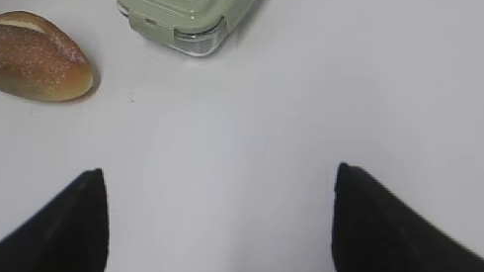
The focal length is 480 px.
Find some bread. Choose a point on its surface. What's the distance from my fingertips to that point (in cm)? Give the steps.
Where the fingertips would meet: at (220, 203), depth ≈ 12.1 cm
Bread: at (19, 54), depth ≈ 37.0 cm
Forward = object depth - fingertip depth = 37.0 - 12.1 = 24.9 cm
Right of the fingertips ≈ -15.5 cm
Down from the fingertips ≈ -6.1 cm
Total distance = √(forward² + right² + down²) = √(24.9² + (-15.5)² + (-6.1)²) = 30.0 cm
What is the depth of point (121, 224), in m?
0.347
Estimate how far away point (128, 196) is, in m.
0.359
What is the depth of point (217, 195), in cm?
35.4
